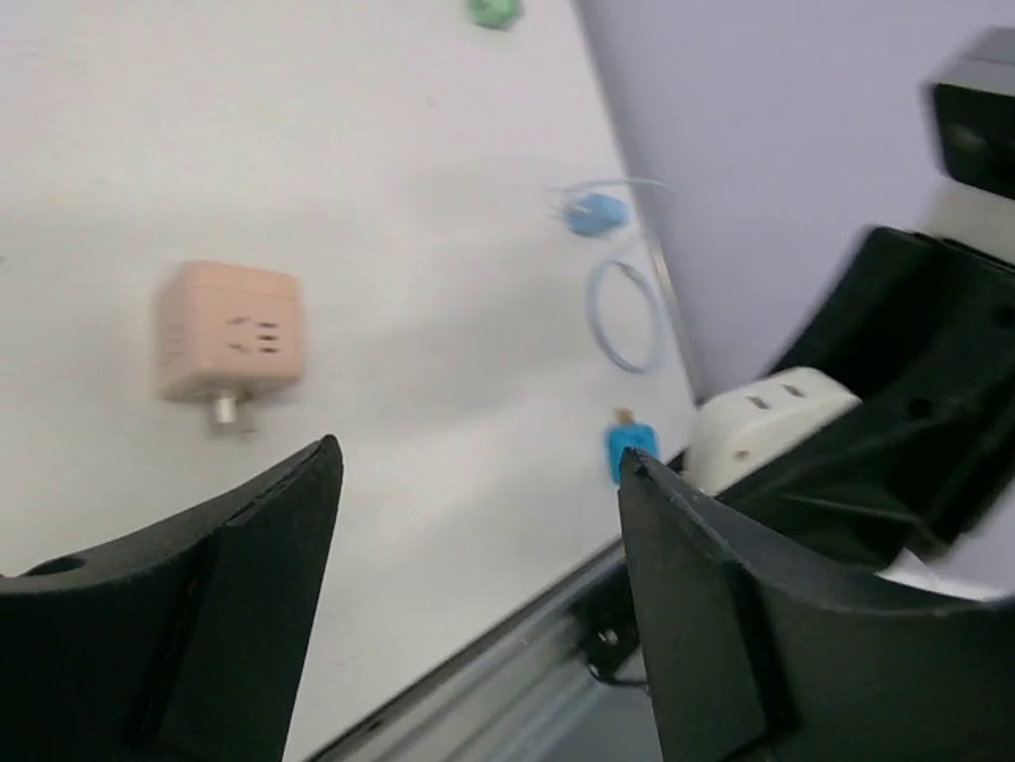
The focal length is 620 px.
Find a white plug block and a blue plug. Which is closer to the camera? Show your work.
White plug block: pixel (746, 427), depth ≈ 18.7 cm
Blue plug: pixel (625, 424), depth ≈ 59.9 cm
Depths: 18.7 < 59.9
Closer: white plug block
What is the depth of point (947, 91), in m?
0.180
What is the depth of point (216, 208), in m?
0.357
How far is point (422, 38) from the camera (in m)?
0.514
